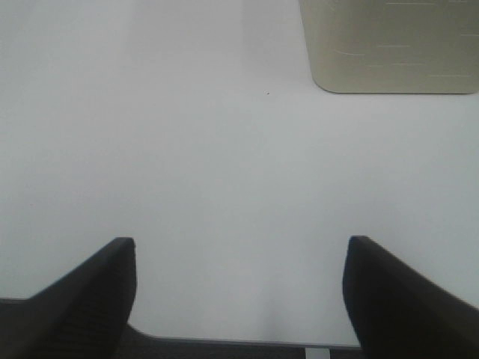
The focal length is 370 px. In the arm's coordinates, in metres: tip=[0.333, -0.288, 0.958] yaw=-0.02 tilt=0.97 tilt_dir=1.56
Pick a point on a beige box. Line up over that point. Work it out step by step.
Beige box: pixel (416, 46)
Going straight down, the gripper lands at: (238, 358)
Gap right in the picture: about 0.185 m
Gap up in the picture: about 0.277 m
Picture right, in the arm's axes = (cos(yaw), sin(yaw)) = (cos(-0.02), sin(-0.02)) = (1.000, -0.020)
Picture up, in the arm's axes = (-sin(yaw), cos(yaw)) = (0.020, 1.000)
Move = gap right * picture right + gap up * picture up = 0.185 * (1.000, -0.020) + 0.277 * (0.020, 1.000) = (0.191, 0.273) m
Goal = tip + move = (0.333, -0.288) + (0.191, 0.273) = (0.524, -0.015) m
Length of the move = sqrt(0.191^2 + 0.273^2) = 0.333 m
Already lined up (within 0.02 m)? 0.333 >= 0.02, so no
